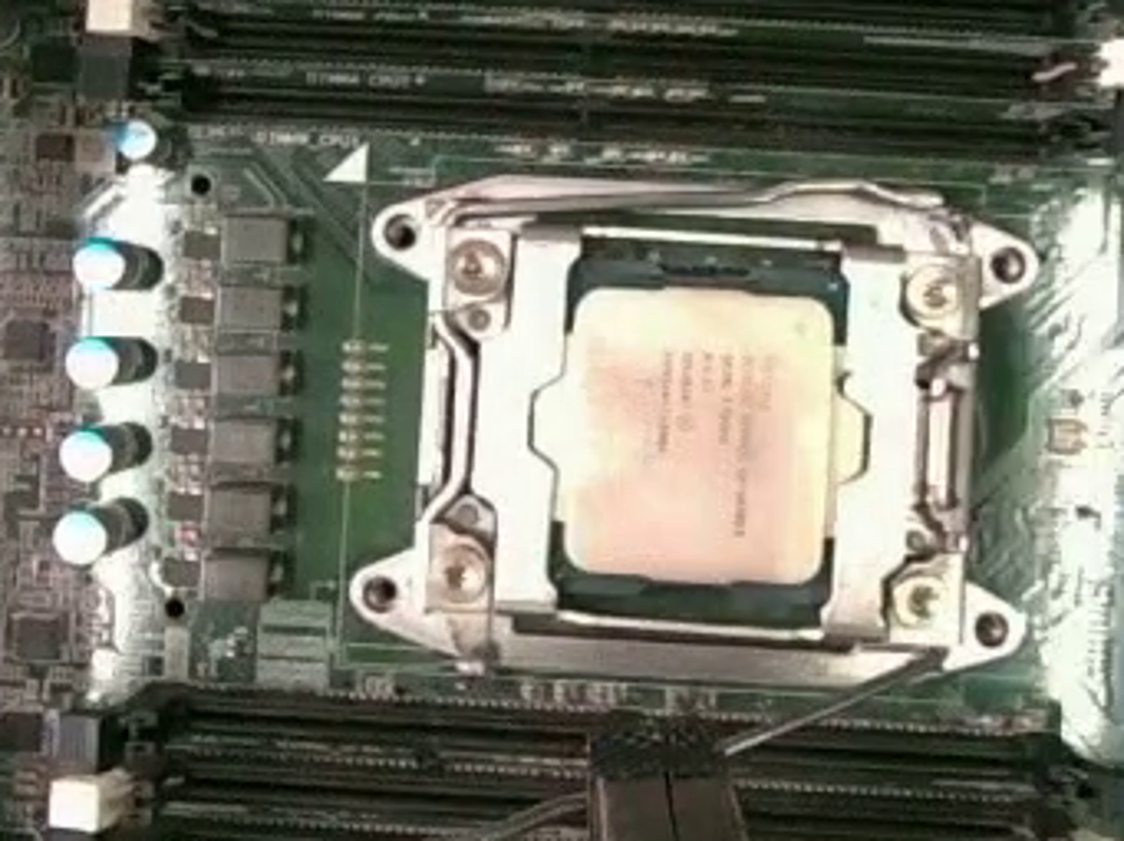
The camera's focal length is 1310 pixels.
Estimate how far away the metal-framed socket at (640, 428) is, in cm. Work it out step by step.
Actual span: about 8.3 cm
Edge pixels: (422, 421), (972, 441)
Span in the image = sqrt((972 - 422)^2 + (441 - 421)^2) = 550 px
Distance = focal length * actual span / span in the image = 1310 * 8.3 / 550 = 19.8 cm
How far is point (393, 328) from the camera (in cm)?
20.3
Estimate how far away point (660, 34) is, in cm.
20.3
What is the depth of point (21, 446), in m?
0.20
